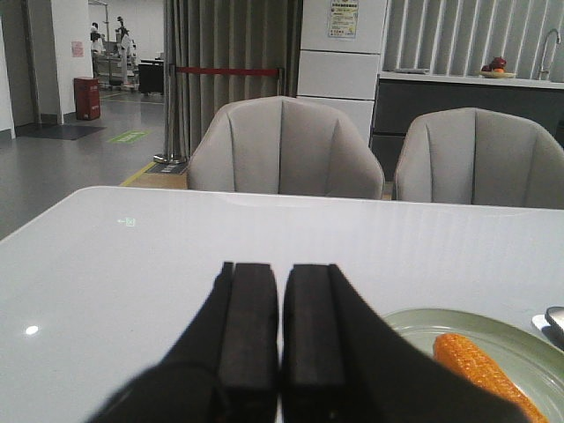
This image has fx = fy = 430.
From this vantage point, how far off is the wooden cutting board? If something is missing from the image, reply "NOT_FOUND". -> NOT_FOUND
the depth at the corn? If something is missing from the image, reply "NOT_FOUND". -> about 13 inches
